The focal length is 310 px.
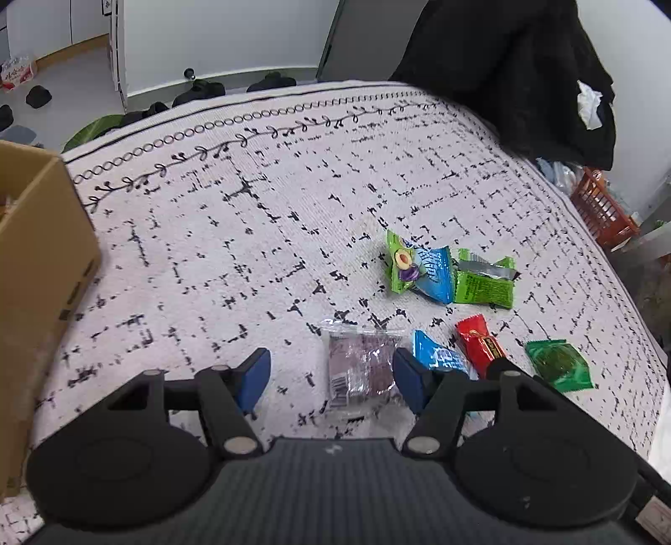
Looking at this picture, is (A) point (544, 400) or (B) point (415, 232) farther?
(B) point (415, 232)

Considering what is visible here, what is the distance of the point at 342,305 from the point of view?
0.671 ft

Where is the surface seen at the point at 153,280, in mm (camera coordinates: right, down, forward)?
(-119, 0, 182)

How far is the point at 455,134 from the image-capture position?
36.2 centimetres

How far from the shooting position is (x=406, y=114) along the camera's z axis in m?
0.359

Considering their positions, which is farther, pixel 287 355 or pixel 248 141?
pixel 248 141

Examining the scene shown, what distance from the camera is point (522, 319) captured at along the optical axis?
23.6 cm

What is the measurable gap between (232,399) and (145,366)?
112 mm

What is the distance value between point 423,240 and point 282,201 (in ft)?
0.396

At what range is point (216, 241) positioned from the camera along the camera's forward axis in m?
0.208

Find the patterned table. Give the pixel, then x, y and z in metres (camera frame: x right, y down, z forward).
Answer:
(260, 218), at (-0.053, -0.045, 0.225)

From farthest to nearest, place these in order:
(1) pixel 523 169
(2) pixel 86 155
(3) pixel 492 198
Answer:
(1) pixel 523 169
(3) pixel 492 198
(2) pixel 86 155

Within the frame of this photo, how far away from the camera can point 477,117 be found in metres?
0.418

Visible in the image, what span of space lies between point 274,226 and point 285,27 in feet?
4.163

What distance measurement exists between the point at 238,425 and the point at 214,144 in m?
0.258

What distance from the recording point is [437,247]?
0.254m

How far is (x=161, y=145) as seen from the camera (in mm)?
236

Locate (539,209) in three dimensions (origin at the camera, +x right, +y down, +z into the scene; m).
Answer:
(0.269, -0.091, 0.334)
